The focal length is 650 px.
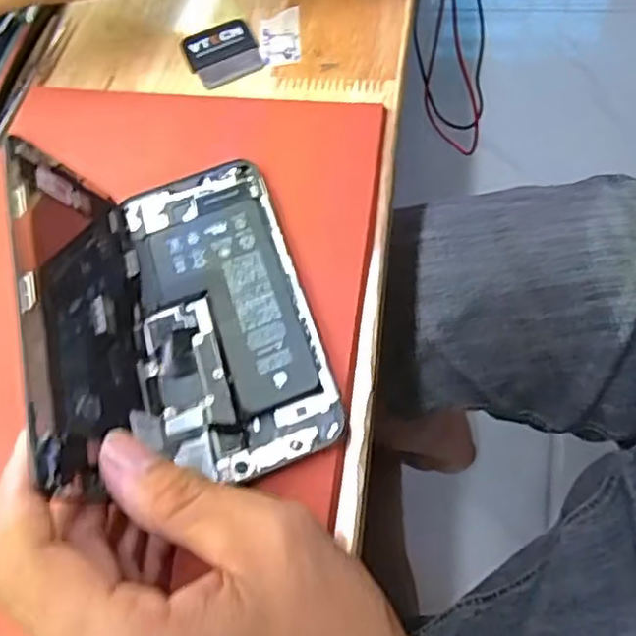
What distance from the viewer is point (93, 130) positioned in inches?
13.05

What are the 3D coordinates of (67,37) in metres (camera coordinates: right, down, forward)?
(-0.146, -0.167, 0.373)

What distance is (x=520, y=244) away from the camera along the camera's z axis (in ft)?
1.371

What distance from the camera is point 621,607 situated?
40.4 cm

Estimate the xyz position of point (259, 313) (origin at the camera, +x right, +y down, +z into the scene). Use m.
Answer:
(-0.023, -0.006, 0.281)

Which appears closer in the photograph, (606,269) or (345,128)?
(345,128)

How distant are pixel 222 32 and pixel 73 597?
0.289 metres

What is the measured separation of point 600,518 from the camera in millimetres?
451

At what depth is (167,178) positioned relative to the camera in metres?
0.314

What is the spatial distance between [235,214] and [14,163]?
0.092m

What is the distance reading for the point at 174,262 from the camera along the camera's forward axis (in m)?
0.296

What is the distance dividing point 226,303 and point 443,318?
18.0cm

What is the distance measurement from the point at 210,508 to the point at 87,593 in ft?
0.127

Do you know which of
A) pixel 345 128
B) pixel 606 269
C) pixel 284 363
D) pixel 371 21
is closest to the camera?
pixel 284 363

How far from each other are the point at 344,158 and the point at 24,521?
0.195 metres

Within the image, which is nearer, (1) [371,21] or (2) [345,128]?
(2) [345,128]

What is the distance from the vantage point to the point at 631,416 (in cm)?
44.1

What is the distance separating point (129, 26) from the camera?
1.238ft

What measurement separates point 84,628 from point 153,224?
17.7cm

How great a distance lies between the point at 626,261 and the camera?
0.408 meters

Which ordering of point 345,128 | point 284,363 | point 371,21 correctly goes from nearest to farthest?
point 284,363 → point 345,128 → point 371,21

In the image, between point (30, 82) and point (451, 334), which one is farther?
point (451, 334)

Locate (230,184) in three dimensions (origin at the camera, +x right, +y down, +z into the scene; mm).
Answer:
(-41, -67, 309)
